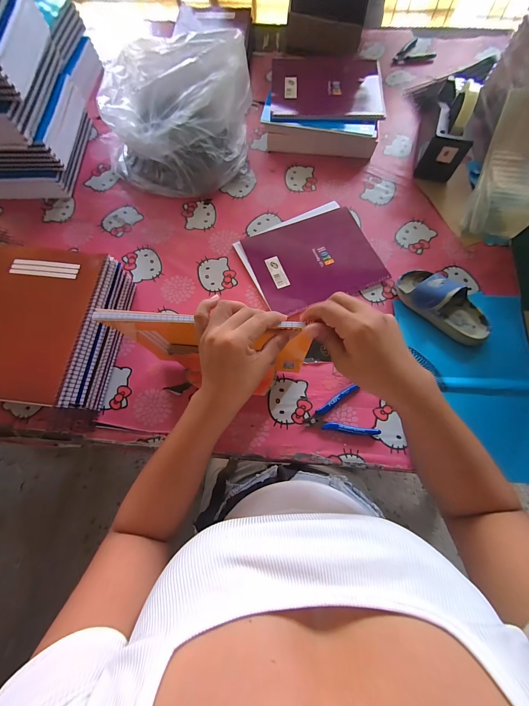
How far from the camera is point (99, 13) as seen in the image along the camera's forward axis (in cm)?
121.2

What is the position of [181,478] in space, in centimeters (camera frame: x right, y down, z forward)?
(-8.9, 13.3, 29.2)

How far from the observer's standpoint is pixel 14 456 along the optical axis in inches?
51.30

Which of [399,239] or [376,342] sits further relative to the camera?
[399,239]

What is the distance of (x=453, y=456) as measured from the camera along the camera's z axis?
281mm

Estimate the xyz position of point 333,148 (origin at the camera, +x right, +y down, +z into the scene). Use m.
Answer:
(0.163, -0.481, 0.641)

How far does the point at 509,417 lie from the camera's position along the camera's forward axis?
0.454 meters

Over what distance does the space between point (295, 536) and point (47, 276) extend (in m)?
0.544

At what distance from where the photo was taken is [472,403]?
478 mm

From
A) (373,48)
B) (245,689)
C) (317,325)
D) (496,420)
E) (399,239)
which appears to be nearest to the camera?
(245,689)

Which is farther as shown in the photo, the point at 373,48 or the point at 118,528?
the point at 373,48

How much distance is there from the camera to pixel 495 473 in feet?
0.915

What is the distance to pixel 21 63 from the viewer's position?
46.3cm

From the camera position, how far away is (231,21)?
0.772 meters

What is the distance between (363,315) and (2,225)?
0.802m

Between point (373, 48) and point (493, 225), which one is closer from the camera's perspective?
point (493, 225)

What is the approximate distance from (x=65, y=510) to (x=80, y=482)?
0.127 m

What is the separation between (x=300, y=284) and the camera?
0.542 meters

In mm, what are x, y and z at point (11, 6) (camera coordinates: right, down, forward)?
(-421, -576, 454)

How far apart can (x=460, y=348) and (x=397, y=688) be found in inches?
18.42

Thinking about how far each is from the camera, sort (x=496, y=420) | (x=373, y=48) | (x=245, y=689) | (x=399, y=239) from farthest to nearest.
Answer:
(x=373, y=48) → (x=399, y=239) → (x=496, y=420) → (x=245, y=689)

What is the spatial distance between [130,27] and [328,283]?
1786 millimetres

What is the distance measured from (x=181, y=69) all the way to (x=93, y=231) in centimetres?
35.0
